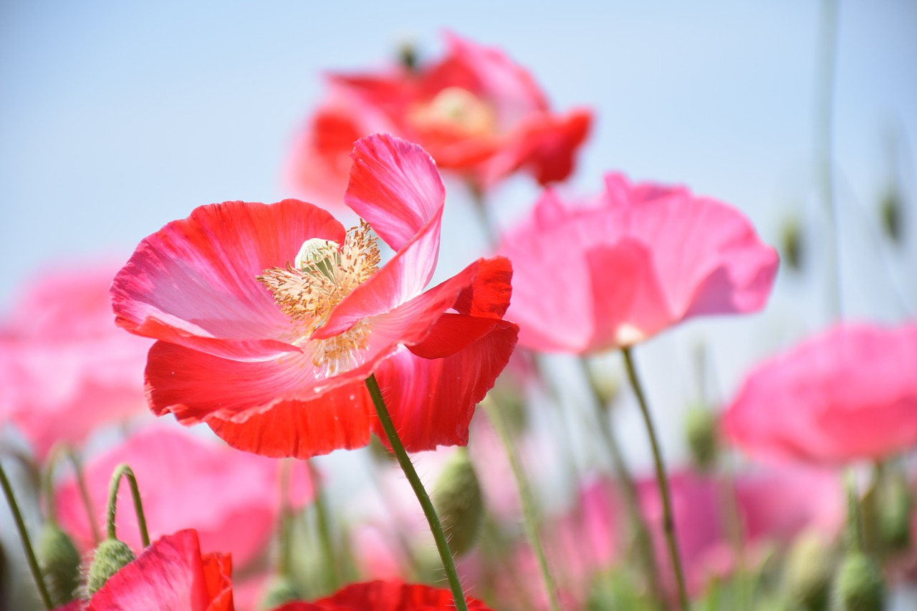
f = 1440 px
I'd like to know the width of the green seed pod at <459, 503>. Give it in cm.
1.1 cm
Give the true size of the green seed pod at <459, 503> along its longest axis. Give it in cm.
2.4 cm
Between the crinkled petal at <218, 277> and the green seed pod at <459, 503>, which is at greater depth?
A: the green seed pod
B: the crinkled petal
A
